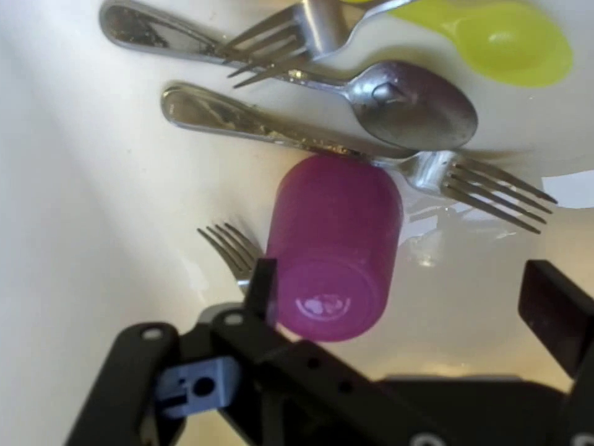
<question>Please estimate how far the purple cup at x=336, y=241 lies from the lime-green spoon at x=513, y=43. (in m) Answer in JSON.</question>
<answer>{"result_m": 0.126}</answer>
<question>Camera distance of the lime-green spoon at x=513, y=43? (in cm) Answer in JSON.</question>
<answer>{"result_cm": 21.1}</answer>
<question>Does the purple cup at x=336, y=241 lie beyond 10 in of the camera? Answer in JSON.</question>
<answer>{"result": false}</answer>
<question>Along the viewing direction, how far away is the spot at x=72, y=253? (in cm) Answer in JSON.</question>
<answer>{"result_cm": 25.6}</answer>
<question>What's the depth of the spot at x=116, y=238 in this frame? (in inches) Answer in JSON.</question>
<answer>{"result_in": 11.4}</answer>
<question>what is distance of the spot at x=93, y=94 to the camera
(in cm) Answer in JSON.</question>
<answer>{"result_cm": 25.6}</answer>
